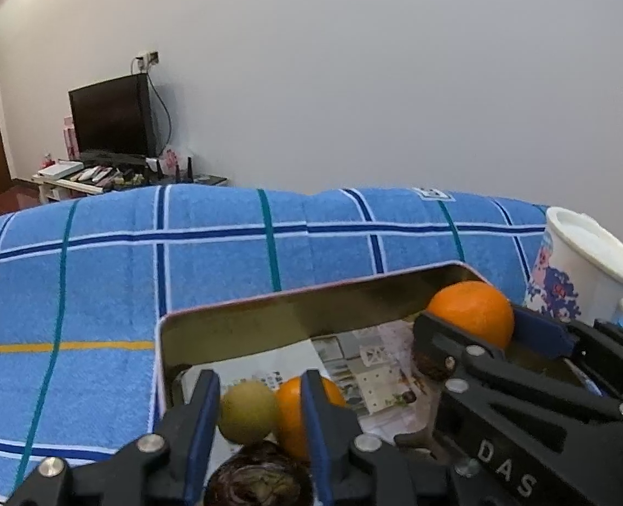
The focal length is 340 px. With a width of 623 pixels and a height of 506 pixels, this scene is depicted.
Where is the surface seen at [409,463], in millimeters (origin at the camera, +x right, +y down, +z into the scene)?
(27, 52, 71)

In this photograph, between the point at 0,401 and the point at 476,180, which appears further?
the point at 476,180

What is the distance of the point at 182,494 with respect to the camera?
56mm

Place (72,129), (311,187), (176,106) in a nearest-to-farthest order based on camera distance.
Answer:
(311,187) → (176,106) → (72,129)

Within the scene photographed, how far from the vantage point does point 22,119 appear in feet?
7.440

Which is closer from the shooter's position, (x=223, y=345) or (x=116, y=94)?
(x=223, y=345)

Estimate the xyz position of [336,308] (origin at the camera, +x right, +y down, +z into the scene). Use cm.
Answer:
(1.5, 3.2, 19.6)

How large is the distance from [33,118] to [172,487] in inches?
139.62

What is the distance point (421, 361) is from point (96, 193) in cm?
165.3

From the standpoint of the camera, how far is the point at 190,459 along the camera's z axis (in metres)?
0.065

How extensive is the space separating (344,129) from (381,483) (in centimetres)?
122.4

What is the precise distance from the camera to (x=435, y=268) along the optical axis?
214 mm

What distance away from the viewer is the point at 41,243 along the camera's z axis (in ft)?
0.658

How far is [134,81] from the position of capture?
130.8cm

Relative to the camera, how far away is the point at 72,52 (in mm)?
1580

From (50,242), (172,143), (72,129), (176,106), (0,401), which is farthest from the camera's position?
(72,129)

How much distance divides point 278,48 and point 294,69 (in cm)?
11.3

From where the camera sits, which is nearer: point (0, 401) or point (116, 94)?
point (0, 401)

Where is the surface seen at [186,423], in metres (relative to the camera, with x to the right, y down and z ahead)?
(-0.034, 0.047, 0.079)

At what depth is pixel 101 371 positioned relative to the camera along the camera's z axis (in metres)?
0.162

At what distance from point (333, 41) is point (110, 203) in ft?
3.624

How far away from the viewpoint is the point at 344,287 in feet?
0.618

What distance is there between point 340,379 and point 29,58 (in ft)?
11.494
